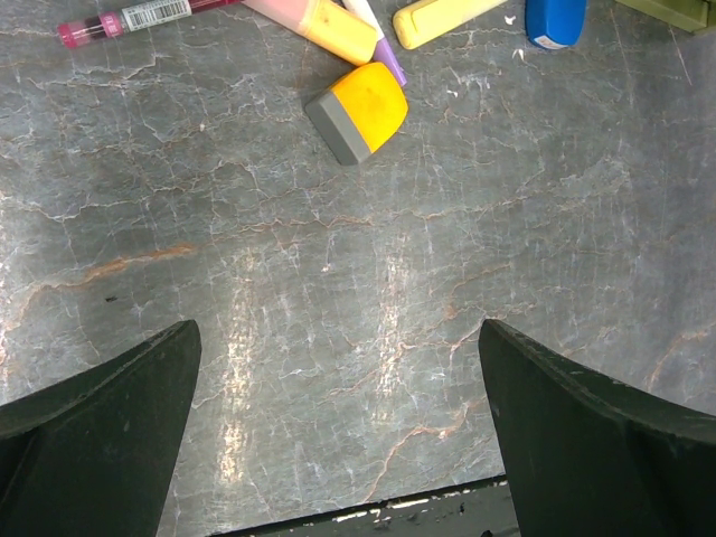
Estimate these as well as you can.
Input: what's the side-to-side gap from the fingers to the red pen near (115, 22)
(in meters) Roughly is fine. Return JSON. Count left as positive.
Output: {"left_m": 0.10}
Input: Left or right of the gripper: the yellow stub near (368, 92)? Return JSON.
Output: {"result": "right"}
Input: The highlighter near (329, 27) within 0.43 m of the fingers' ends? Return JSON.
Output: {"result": true}
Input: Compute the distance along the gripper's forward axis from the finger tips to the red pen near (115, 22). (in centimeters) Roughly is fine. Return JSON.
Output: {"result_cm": 14}
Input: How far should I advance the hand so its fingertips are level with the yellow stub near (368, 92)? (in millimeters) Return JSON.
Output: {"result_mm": 171}
